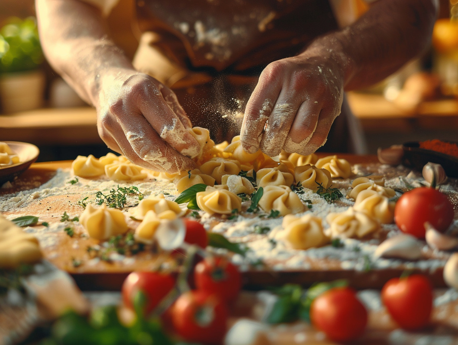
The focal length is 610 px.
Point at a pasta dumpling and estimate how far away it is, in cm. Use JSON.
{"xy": [350, 224], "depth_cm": 45.5}
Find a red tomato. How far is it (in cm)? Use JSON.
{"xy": [423, 211], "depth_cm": 44.3}
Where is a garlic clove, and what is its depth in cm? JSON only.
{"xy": [400, 248], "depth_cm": 41.9}
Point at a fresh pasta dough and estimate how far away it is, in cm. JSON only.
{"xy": [158, 208], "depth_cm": 49.2}
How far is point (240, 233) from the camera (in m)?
0.468
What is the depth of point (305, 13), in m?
0.697
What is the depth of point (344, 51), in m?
0.599
